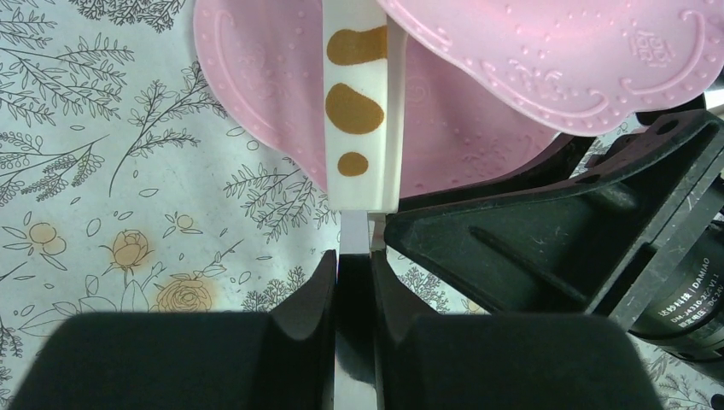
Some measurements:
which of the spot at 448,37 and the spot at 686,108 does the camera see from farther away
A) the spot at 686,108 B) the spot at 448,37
A

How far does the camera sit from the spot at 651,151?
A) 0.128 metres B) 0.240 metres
A

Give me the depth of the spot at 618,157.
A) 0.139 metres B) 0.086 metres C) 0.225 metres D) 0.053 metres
A

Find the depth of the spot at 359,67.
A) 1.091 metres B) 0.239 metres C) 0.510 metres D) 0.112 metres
D

